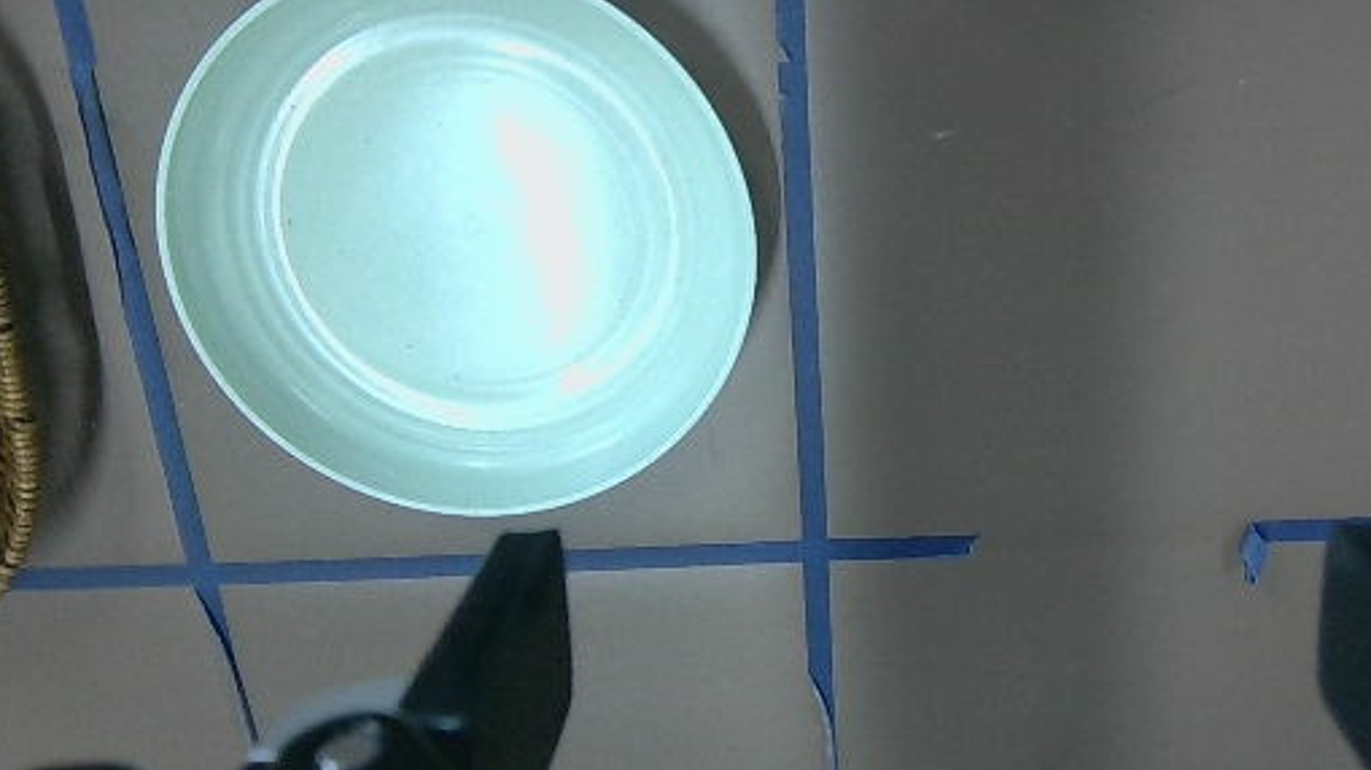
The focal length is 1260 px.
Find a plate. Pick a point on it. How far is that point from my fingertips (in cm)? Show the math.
Where the fingertips would meet: at (941, 558), depth ≈ 15.9 cm
Plate: at (461, 243), depth ≈ 43.6 cm
Forward = object depth - fingertip depth = 43.6 - 15.9 = 27.7 cm
Right of the fingertips ≈ -14.6 cm
Down from the fingertips ≈ -4.2 cm
Distance = √(forward² + right² + down²) = √(27.7² + (-14.6)² + (-4.2)²) = 31.6 cm
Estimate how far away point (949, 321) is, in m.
0.452
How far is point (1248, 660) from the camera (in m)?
0.504
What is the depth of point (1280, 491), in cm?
47.8
